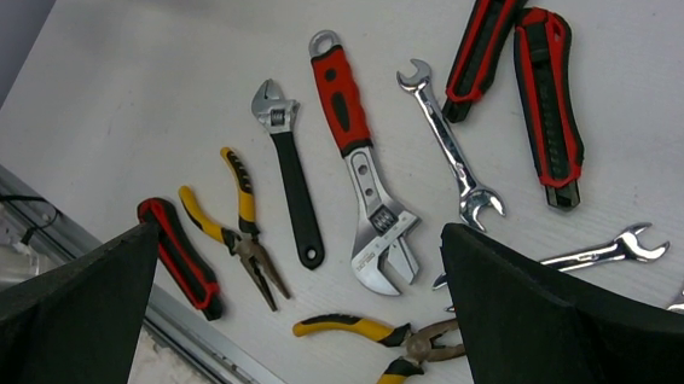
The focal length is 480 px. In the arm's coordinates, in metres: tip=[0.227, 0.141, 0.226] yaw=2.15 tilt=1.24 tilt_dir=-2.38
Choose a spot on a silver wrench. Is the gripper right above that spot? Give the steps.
Silver wrench: pixel (475, 196)
Spot straight below the gripper: (452, 290)
Error right in the picture ≈ 0.026 m
Error up in the picture ≈ 0.067 m
Picture right, in the arm's axes = (cos(yaw), sin(yaw)) = (cos(2.15), sin(2.15)) = (-0.547, 0.837)
Picture up, in the arm's axes = (-sin(yaw), cos(yaw)) = (-0.837, -0.547)
Move = error right · picture right + error up · picture up = 0.026 · (-0.547, 0.837) + 0.067 · (-0.837, -0.547) = (-0.070, -0.015) m
New position = tip + move = (0.227, 0.141) + (-0.070, -0.015) = (0.157, 0.126) m
Length of the move = √((-0.070)² + (-0.015)²) = 0.072 m
Lined up (within 0.02 m)? 0.072 ≥ 0.02, so no
